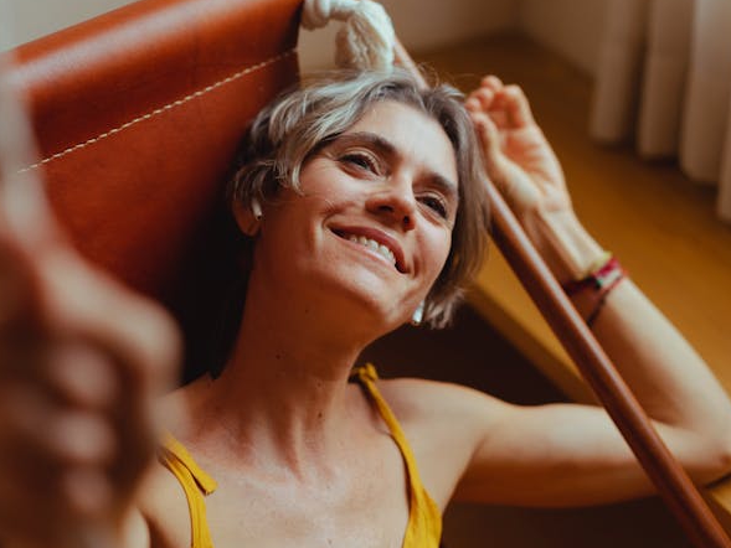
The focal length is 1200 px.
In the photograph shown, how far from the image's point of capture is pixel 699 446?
1.43m

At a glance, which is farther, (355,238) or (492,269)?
(492,269)

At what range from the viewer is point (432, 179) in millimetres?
1278

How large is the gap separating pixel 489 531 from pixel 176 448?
974 millimetres

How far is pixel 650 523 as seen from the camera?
6.73 feet

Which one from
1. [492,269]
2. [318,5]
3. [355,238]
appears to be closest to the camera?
[355,238]

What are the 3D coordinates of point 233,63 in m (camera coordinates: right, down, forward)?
(-0.15, -0.24, 1.36)

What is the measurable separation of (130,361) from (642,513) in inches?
74.5

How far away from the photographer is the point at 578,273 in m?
1.53

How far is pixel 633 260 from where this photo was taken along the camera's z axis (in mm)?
1830

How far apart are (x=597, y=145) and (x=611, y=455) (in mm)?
833

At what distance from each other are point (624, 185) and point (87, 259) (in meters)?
1.05

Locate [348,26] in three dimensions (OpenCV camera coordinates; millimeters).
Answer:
(-20, -291, 1404)

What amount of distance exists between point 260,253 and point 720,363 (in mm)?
715

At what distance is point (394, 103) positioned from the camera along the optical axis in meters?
1.32

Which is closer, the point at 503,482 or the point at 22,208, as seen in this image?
the point at 22,208

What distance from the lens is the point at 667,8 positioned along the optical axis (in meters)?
1.89

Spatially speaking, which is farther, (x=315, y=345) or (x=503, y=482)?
(x=503, y=482)

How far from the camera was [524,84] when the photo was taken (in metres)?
2.28

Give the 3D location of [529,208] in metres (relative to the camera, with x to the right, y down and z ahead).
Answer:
(0.21, -0.08, 1.55)

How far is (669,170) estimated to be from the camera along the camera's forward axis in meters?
2.05

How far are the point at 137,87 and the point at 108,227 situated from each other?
0.50 feet

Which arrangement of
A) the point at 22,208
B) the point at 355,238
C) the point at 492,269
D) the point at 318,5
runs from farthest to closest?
the point at 492,269, the point at 318,5, the point at 355,238, the point at 22,208
